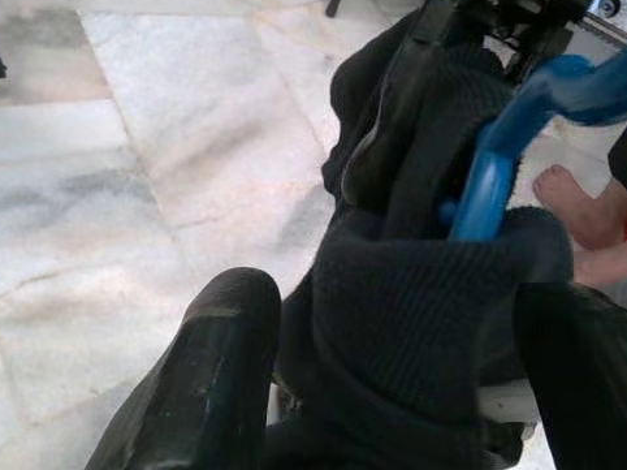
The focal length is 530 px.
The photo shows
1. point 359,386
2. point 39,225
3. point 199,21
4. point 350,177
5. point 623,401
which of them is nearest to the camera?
point 623,401

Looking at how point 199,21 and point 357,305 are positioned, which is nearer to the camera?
point 357,305

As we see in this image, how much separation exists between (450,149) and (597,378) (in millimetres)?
56

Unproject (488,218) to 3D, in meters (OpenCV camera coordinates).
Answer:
(0.032, -0.003, 0.094)

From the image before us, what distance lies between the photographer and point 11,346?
2.479 feet

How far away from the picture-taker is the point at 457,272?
3.76 inches

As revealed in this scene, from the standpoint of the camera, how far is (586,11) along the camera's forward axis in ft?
0.460

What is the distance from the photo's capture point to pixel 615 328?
0.071 meters

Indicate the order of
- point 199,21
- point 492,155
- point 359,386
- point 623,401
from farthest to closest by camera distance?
point 199,21 > point 359,386 > point 492,155 > point 623,401

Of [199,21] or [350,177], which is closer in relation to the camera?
[350,177]

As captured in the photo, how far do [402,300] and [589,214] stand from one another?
0.973 meters

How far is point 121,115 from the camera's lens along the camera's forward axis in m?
0.974

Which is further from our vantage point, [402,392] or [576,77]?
[402,392]

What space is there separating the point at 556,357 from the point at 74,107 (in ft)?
3.375

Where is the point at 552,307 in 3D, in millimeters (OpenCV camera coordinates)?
(40, 12, 85)

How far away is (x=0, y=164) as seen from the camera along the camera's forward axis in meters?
0.894

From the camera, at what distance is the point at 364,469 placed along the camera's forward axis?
0.433ft

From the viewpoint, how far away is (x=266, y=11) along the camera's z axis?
1.162 m

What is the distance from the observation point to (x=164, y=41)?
3.524ft

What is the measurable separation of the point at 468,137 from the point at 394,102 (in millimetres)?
34

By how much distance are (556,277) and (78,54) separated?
1.105 meters

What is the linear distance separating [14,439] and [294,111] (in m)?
0.700

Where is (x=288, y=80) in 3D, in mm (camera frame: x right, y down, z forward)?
(-49, -313, 1076)
